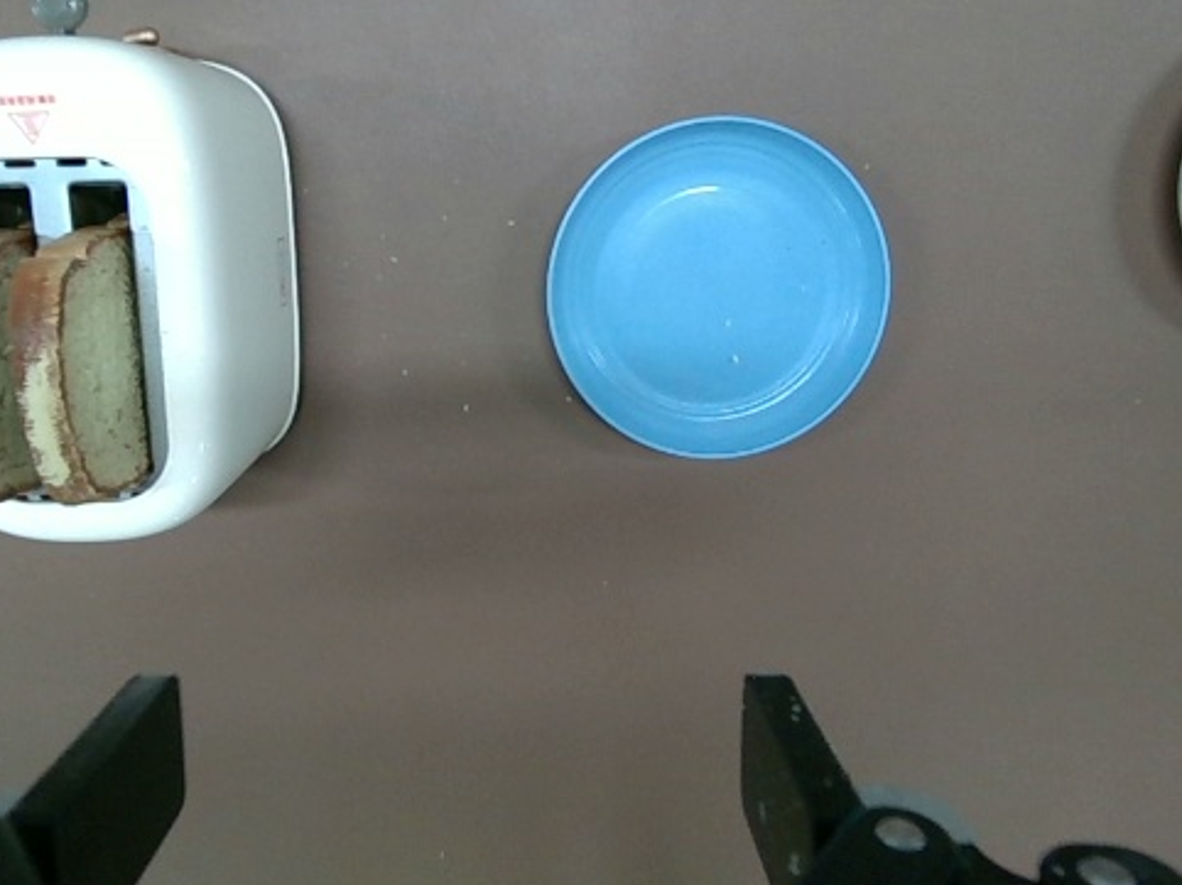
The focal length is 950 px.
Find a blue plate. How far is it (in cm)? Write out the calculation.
Position in the image: (717, 295)
Endpoints: (718, 116), (718, 457)
Size in the image = 457 - 116 = 341 px
True size ~ 19.9 cm
Distance = focal length * true size / size in the image = 950 * 19.9 / 341 = 55.4 cm
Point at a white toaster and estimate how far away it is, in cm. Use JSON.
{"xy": [57, 131], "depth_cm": 39.4}
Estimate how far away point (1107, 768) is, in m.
0.62
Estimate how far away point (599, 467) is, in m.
0.59
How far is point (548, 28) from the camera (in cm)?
54.4
